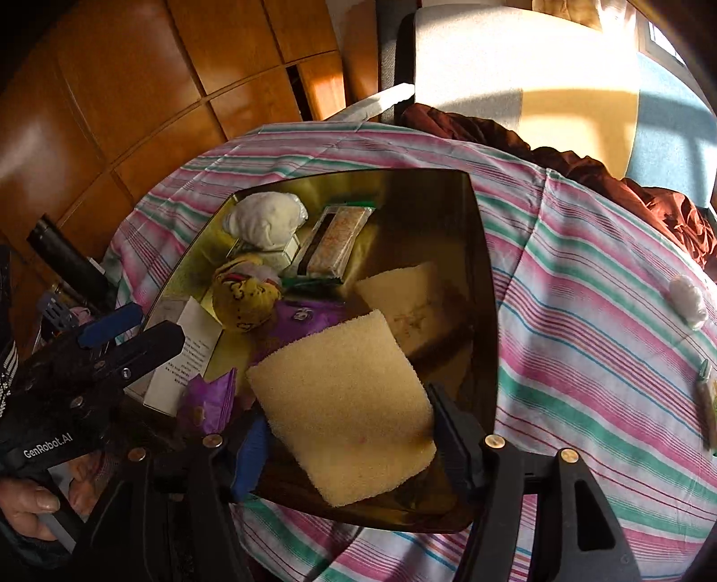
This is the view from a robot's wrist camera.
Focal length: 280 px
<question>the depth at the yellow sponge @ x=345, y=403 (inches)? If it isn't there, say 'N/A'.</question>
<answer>3.5</answer>
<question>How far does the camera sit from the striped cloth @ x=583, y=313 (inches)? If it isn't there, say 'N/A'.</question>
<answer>6.9</answer>
